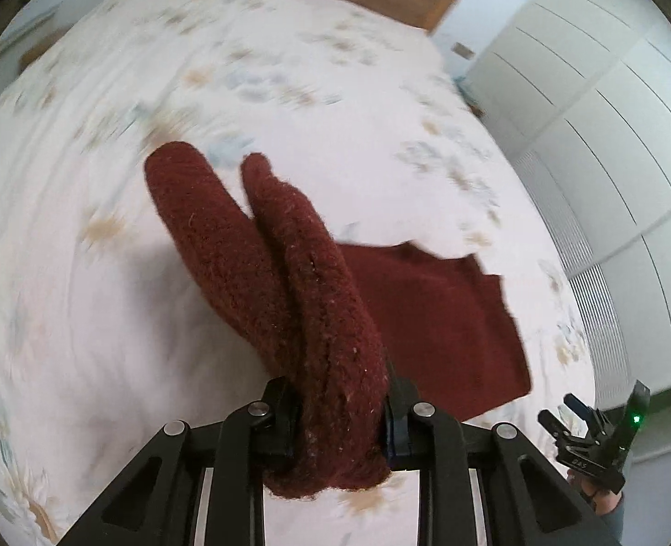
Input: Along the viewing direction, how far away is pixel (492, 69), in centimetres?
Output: It's 130.3 centimetres away.
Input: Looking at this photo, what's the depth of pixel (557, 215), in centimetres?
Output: 110.7 centimetres from the camera.
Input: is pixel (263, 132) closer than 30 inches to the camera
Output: Yep
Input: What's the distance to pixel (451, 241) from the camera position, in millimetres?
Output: Approximately 466 millimetres.
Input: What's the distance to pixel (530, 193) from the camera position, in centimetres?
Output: Estimated at 125.8 centimetres.
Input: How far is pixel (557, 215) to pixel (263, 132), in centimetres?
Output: Straight line: 146.4 centimetres.
